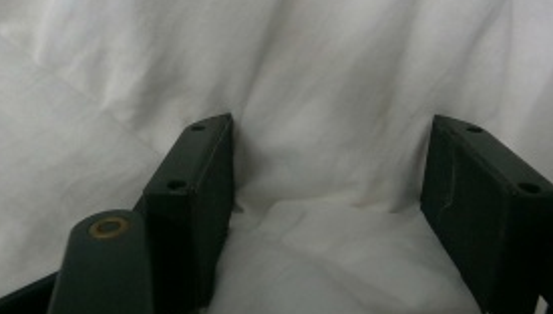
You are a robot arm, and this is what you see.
The camera is separated from the spot at pixel (541, 87) by 12.3 centimetres.
The camera is separated from the spot at pixel (473, 192) by 8.6 centimetres.
The camera is separated from the spot at pixel (342, 168) by 12.0 centimetres.
The camera is separated from the spot at pixel (421, 172) by 12.2 centimetres.
